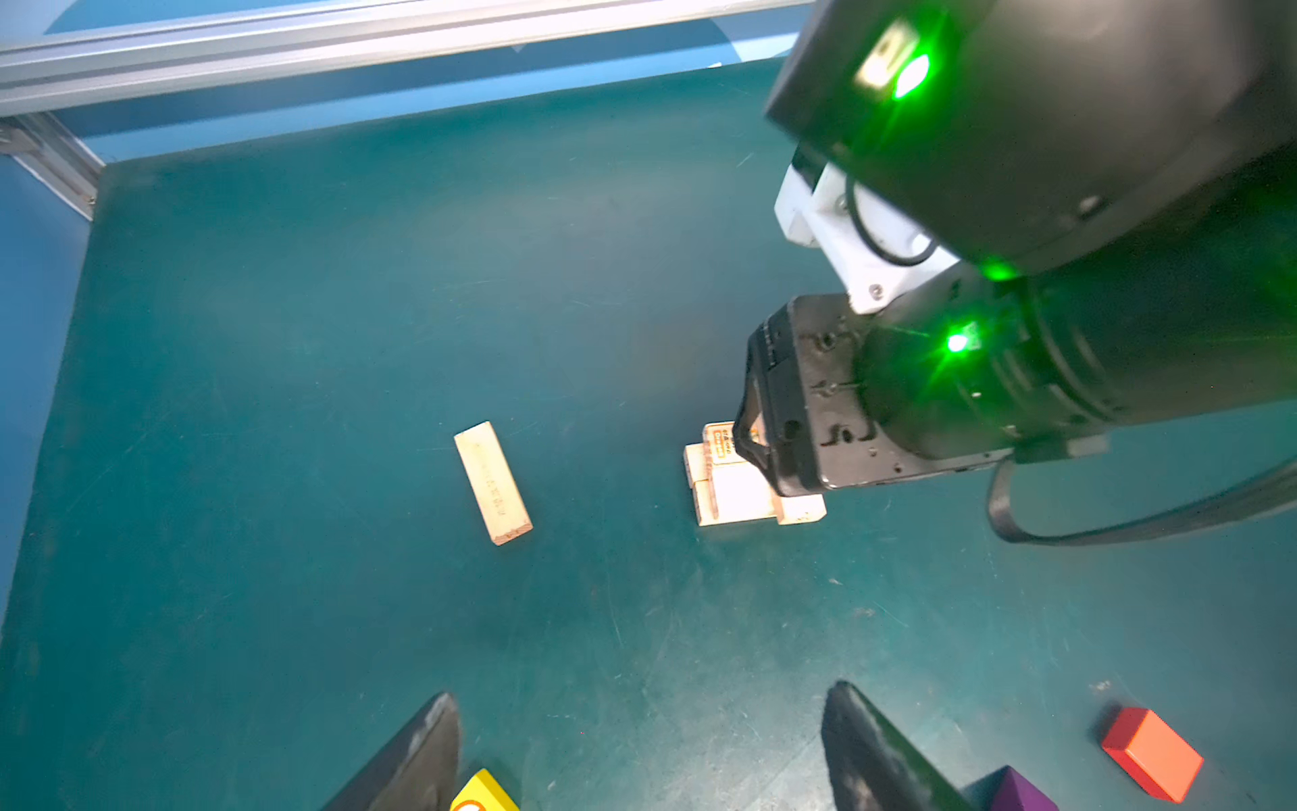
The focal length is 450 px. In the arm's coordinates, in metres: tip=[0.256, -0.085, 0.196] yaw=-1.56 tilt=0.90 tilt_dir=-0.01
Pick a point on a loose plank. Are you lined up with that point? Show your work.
Loose plank: pixel (492, 482)
Going straight down, the gripper lands at: (625, 692)
Gap right in the picture ≈ -0.087 m
Gap up in the picture ≈ 0.115 m
Picture right, in the arm's axes = (cos(yaw), sin(yaw)) = (cos(-1.56), sin(-1.56)) = (0.011, -1.000)
Picture up, in the arm's axes = (-sin(yaw), cos(yaw)) = (1.000, 0.011)
Move = gap right × picture right + gap up × picture up = -0.087 × (0.011, -1.000) + 0.115 × (1.000, 0.011) = (0.114, 0.088) m
New position = tip + move = (0.256, -0.085) + (0.114, 0.088) = (0.370, 0.003) m
Length of the move = √(0.114² + 0.088²) = 0.144 m
Lined up (within 0.02 m)? 0.144 ≥ 0.02, so no
